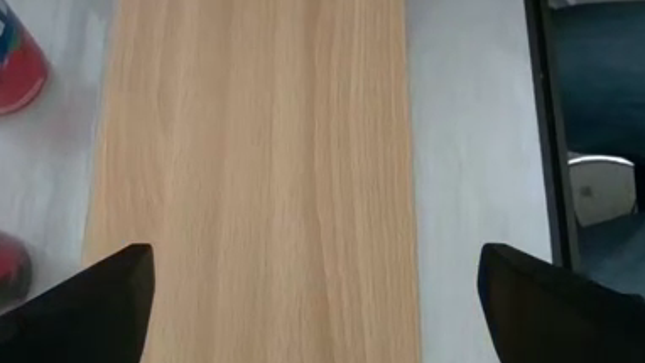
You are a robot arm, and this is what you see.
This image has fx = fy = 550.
1. Please tell me the depth of pixel (184, 39) as seen from the camera. Use inches.
13.7 inches
2. Which is the closer of the two, pixel (122, 291) or pixel (181, 186)?
pixel (122, 291)
3. Say the depth of pixel (642, 267). Use inches.
20.9 inches
4. Is it more than 30 inches from the camera to pixel (402, 113)? Answer yes or no.
no
